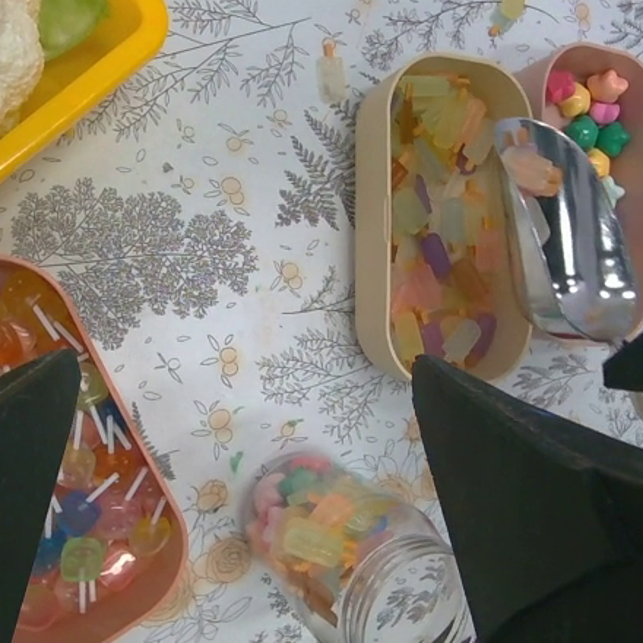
Question: From the tips of the fingers, how far is it to the metal scoop? Roughly is fine.
Answer: Estimated at 187 millimeters.

